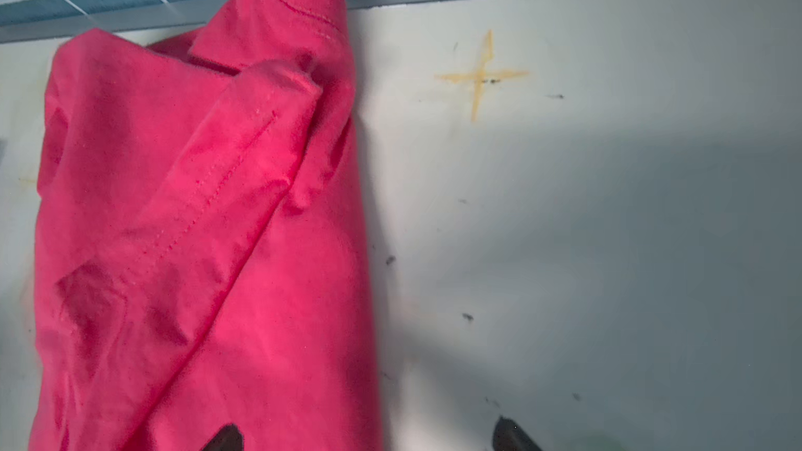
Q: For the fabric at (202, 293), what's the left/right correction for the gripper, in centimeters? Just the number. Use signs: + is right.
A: -6.4
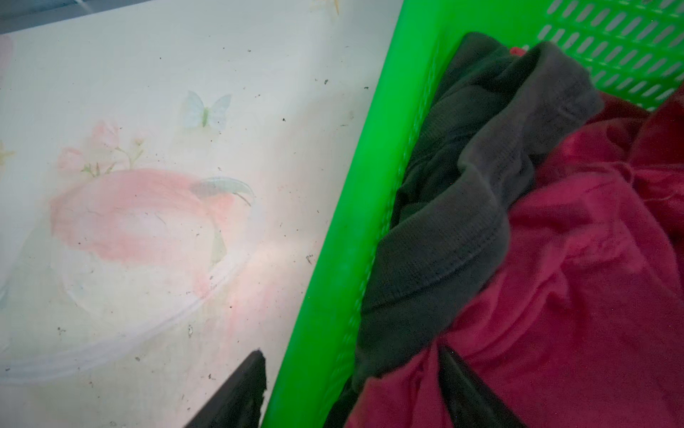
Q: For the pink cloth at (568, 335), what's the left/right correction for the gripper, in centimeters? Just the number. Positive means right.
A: +11.9
